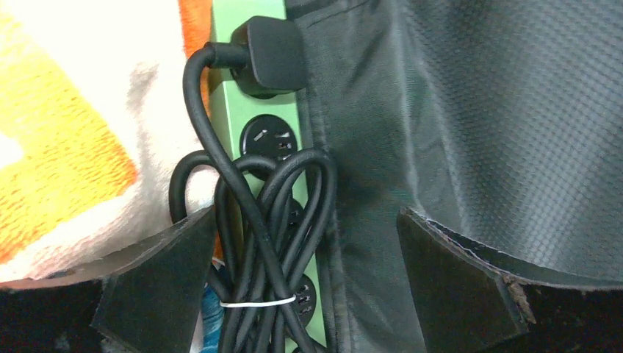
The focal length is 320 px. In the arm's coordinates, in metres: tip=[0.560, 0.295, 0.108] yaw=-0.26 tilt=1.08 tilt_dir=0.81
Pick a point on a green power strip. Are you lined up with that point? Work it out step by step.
Green power strip: pixel (234, 108)
Where the gripper would land if lowered straight down: (293, 211)
Offset right in the picture ≈ -0.022 m
Offset up in the picture ≈ 0.051 m
Picture right, in the arm's axes = (cos(yaw), sin(yaw)) = (cos(-0.26), sin(-0.26)) = (0.966, -0.257)
Picture up, in the arm's axes = (-sin(yaw), cos(yaw)) = (0.257, 0.966)
Move = offset right × picture right + offset up × picture up = -0.022 × (0.966, -0.257) + 0.051 × (0.257, 0.966) = (-0.008, 0.055) m
Goal = tip + move = (0.560, 0.295) + (-0.008, 0.055) = (0.552, 0.350) m
Length of the move = √((-0.008)² + 0.055²) = 0.056 m
Lined up (within 0.02 m)? 0.056 ≥ 0.02, so no
